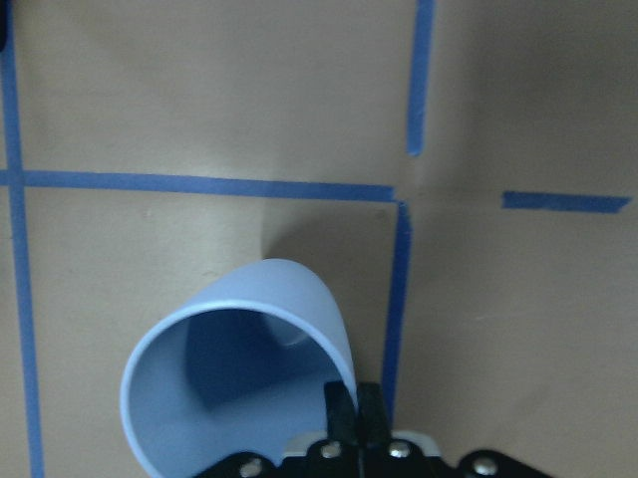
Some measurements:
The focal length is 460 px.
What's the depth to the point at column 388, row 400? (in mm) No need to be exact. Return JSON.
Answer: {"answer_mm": 299}
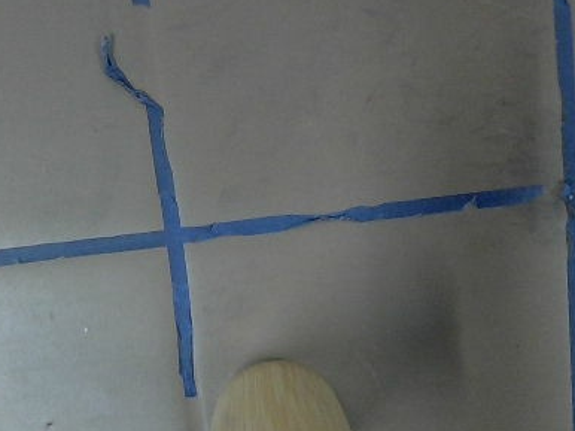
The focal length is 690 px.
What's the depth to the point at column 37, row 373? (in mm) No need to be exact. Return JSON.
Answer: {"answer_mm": 411}
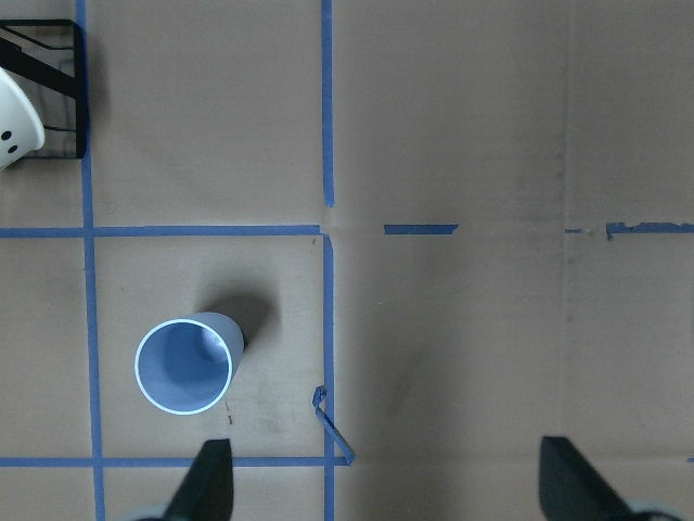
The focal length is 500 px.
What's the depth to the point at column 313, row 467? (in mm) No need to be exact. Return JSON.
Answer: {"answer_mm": 519}
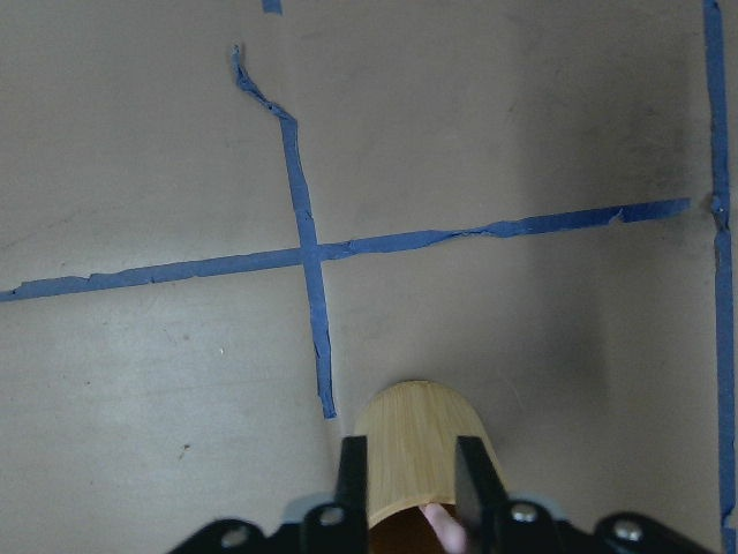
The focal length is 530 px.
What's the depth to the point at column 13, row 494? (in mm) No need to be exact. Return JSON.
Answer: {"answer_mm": 338}
